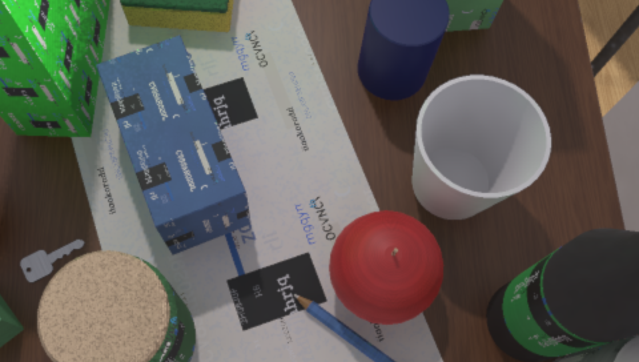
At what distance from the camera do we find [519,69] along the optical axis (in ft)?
1.90

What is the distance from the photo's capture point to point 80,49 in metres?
0.50

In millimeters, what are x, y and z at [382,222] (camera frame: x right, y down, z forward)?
(42, 28, 454)

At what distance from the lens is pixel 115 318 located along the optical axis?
37.2cm

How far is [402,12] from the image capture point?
494mm

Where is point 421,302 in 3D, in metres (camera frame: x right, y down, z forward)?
(0.066, 0.080, 0.448)

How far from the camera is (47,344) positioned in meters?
0.36

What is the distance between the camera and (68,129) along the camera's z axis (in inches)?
20.55

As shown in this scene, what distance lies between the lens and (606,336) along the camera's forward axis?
0.37 m

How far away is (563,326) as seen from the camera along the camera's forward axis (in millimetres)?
389

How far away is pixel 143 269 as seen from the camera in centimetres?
38.2
